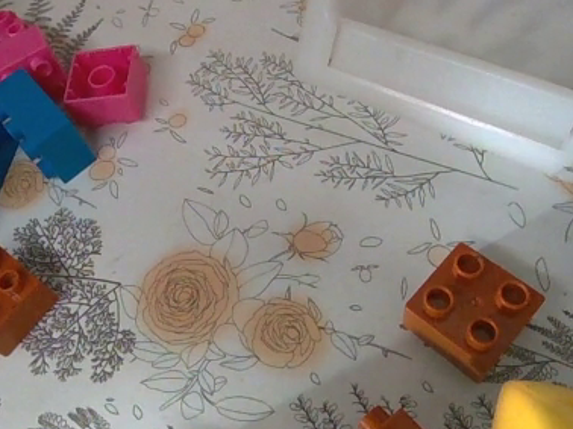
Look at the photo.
(1) Suppose two copies of the studs-up brick near (473, 311) slid sideways at the same speed in opposite directions. Which way, right or left, is the one that exits the photo last going?
Solution: left
(2) Suppose the image is mirrored so that its left and right trade places. Is the studs-up brick near (473, 311) then on the right or left side?
Solution: left
